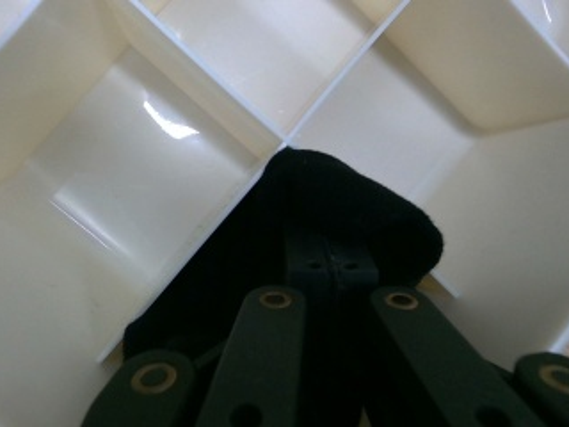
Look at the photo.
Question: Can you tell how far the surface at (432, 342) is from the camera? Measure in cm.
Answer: 6.1cm

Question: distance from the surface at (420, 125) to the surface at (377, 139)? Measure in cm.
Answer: 1.7cm

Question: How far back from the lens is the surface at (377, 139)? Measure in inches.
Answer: 5.5in

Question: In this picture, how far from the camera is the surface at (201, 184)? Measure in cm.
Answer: 13.0cm

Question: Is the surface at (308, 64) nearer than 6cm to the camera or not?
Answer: no

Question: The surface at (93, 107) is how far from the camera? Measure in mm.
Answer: 123mm

